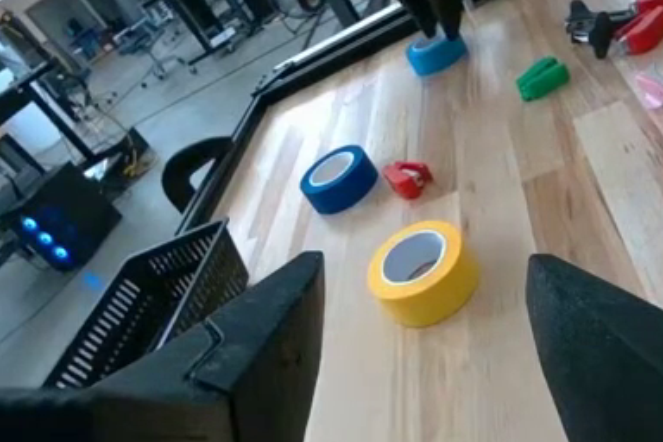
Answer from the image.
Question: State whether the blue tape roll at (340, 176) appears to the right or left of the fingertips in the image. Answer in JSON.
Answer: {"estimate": "left"}

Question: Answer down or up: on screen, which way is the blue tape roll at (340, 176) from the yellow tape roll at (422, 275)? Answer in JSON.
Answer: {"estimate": "up"}

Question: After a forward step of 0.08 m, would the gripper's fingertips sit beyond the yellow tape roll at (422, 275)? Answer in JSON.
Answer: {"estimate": false}

